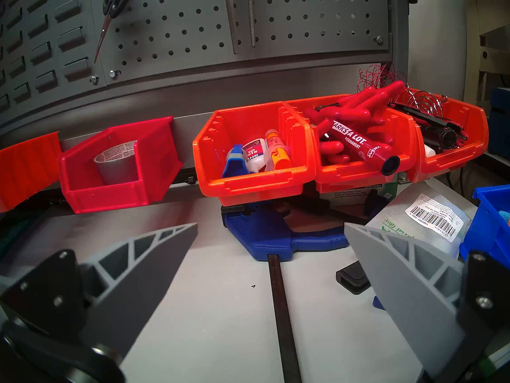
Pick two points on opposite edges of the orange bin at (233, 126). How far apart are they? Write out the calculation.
Actual span ≈ 10.3 cm
Opposite edges: (194, 162), (314, 144)
Apparent span = √((314 − 194)² + (162 − 144)²) = 121 px
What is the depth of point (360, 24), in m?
0.312
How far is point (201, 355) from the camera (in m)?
0.163
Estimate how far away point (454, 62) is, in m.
0.456
